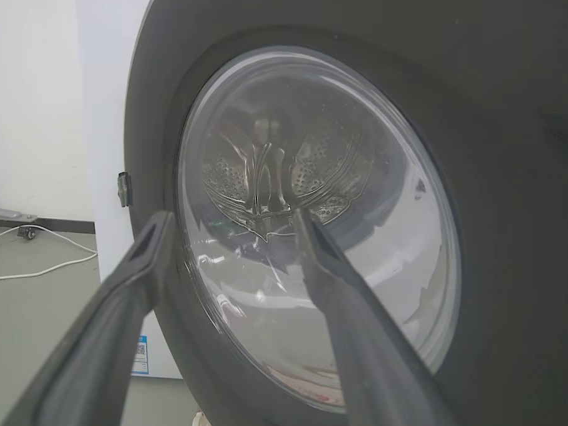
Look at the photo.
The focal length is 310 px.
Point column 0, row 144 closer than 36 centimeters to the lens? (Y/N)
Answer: N.
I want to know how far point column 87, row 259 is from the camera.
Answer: Somewhere near 93.7 centimeters.
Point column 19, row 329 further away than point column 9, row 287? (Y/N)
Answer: N.
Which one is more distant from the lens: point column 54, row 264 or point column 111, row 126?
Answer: Looks like point column 54, row 264.
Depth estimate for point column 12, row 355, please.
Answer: 60.3 centimeters, roughly.
